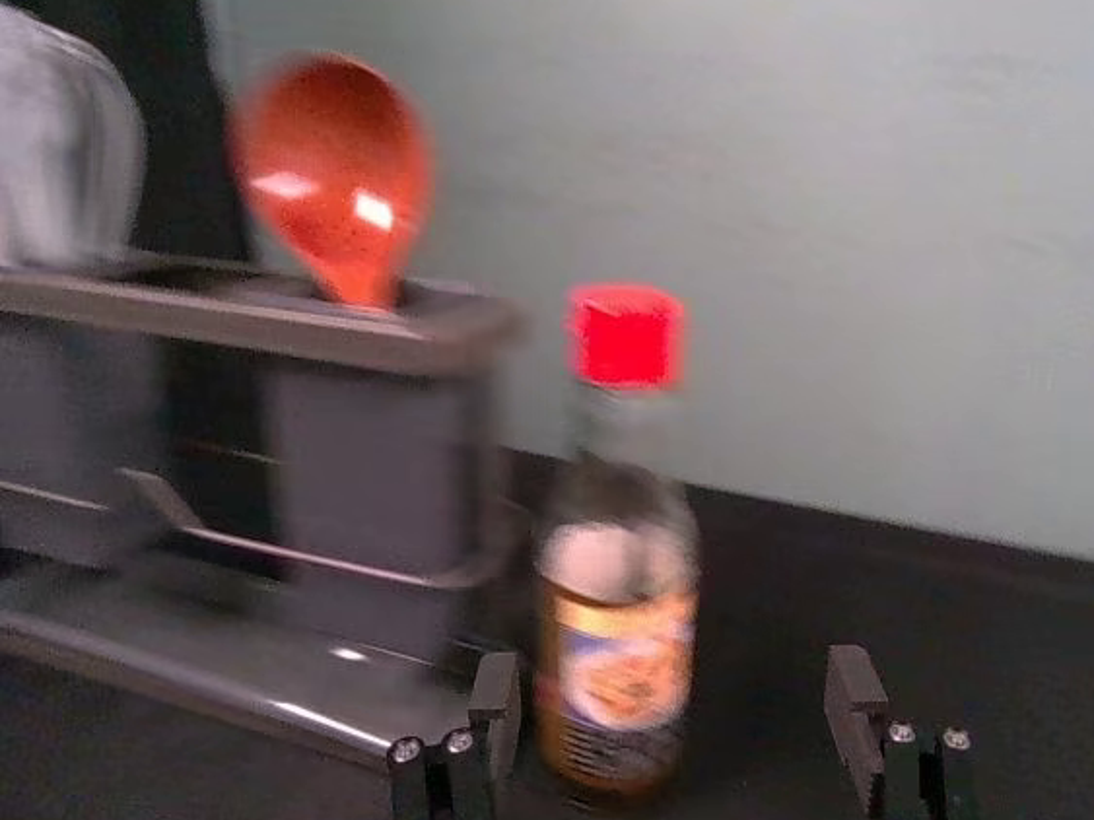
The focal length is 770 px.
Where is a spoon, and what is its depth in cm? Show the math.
Position in the image: (335, 152)
Endpoints: (267, 84), (411, 244)
Size in pixels = √((411 - 267)² + (244 - 84)²) = 215 px
Actual size ≈ 7.0 cm
Depth = focal length × actual size / size in pixels = 770 × 7.0 / 215 = 25.1 cm
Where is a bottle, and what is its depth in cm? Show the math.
Position in the image: (618, 566)
Endpoints: (543, 543), (694, 543)
Size in pixels = 694 - 543 = 151 px
Actual size ≈ 4.7 cm
Depth = focal length × actual size / size in pixels = 770 × 4.7 / 151 = 24.0 cm
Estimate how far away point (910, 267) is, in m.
0.69
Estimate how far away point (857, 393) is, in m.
0.74
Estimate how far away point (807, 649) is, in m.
0.35
